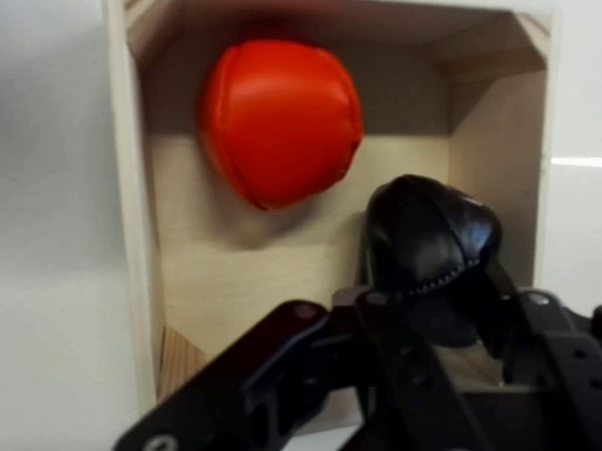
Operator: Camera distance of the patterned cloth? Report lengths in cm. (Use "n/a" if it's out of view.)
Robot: n/a
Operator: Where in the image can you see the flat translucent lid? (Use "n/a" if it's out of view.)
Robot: n/a
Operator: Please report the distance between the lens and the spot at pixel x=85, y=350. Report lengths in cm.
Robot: ~19.1 cm
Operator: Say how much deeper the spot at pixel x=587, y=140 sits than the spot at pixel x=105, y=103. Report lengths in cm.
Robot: ~5.1 cm
